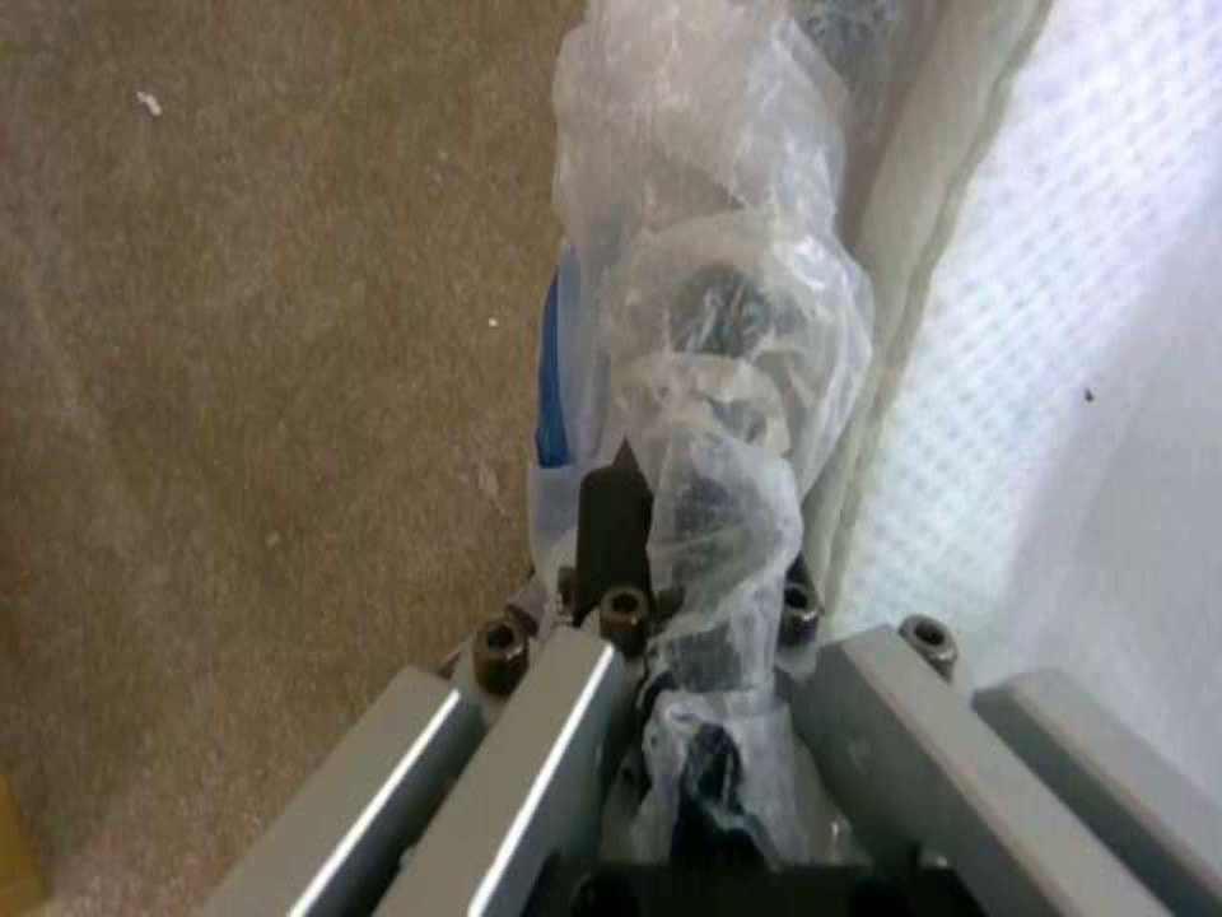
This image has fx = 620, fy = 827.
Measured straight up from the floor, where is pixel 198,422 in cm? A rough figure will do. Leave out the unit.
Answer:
0
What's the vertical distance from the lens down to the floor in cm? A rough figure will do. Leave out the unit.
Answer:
36
